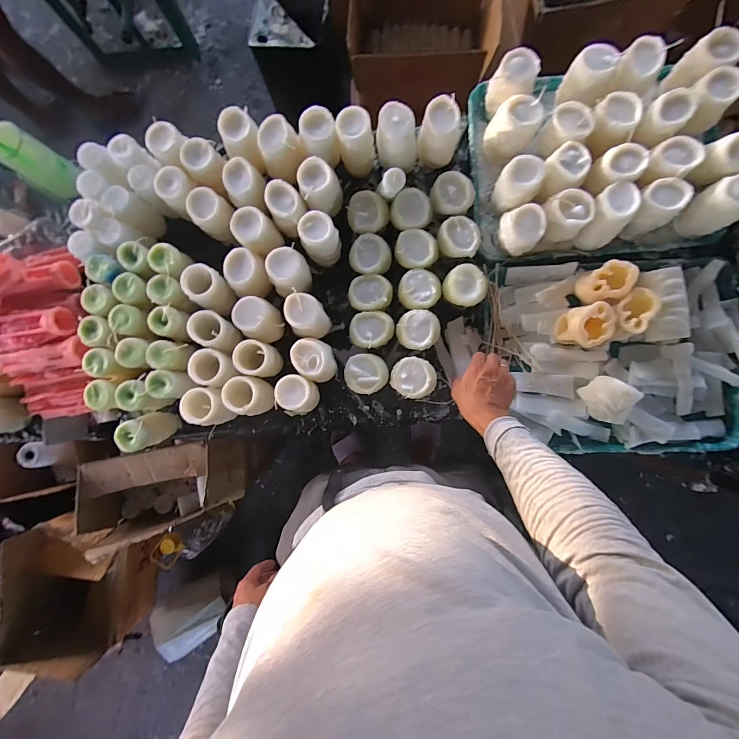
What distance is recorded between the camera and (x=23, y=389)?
646mm

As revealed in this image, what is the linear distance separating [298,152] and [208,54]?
1.394 metres

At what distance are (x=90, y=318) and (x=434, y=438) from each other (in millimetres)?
1055

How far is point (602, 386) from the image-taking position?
22.66 inches

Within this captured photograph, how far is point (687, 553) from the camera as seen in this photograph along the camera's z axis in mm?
1238

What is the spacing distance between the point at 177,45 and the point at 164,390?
1763 mm

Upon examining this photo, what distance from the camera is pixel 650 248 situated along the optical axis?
637 millimetres

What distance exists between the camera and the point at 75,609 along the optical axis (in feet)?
3.535

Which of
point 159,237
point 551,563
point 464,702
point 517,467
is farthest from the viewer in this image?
point 159,237

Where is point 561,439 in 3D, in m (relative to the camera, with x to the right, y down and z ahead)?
(0.347, 0.126, 0.631)

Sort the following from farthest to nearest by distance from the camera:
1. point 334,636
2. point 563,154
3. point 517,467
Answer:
point 563,154
point 517,467
point 334,636

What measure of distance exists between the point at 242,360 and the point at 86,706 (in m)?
1.642

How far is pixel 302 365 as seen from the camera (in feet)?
1.879

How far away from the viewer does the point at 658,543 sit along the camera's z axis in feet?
4.011

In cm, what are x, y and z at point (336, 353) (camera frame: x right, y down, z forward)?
(-6.4, -3.1, 67.9)

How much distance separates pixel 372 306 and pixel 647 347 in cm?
50.0

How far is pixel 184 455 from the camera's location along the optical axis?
0.926 metres

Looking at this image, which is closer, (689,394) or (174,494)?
(689,394)

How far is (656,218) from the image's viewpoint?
57.4 cm

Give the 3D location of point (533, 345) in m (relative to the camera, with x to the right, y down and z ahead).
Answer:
(0.298, -0.043, 0.633)

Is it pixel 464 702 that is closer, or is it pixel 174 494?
pixel 464 702

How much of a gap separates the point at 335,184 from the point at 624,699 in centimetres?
68.2

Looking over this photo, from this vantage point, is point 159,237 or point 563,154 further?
point 159,237
